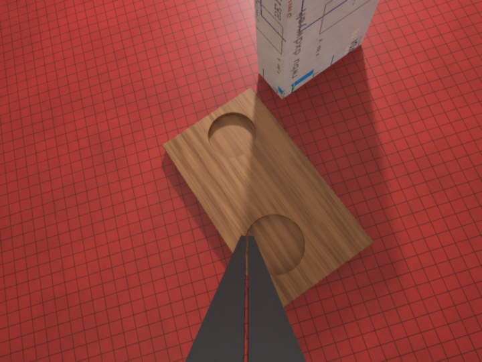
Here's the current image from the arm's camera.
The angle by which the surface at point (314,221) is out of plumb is 90 deg.
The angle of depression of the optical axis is 74 deg.
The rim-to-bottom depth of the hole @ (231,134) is 0.006 metres.
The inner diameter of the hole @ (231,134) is 0.038 metres.
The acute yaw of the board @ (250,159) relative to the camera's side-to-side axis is 56 deg.
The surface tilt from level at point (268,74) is 90 deg.
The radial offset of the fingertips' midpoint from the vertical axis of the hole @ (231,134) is 0.096 metres.
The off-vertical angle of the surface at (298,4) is 0 deg.
